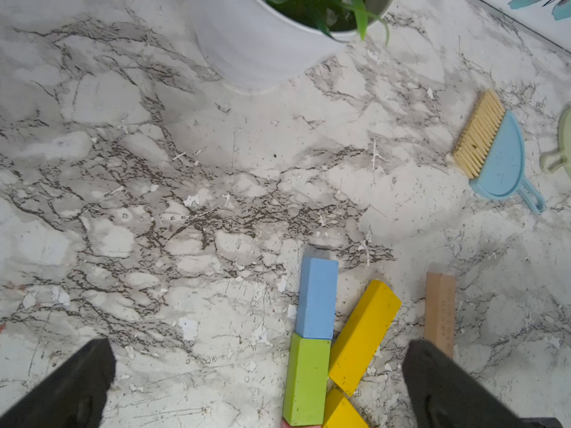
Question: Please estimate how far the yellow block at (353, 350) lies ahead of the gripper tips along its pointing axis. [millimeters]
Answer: 108 millimeters

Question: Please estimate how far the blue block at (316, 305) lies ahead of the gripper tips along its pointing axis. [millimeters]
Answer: 119 millimeters

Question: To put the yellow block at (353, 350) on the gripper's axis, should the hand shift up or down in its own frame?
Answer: down

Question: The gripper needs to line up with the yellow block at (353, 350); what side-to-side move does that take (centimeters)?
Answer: right: 8 centimeters

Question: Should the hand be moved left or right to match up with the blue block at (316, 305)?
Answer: right

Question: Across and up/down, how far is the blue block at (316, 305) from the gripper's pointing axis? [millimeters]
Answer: right: 51 millimeters and down: 113 millimeters

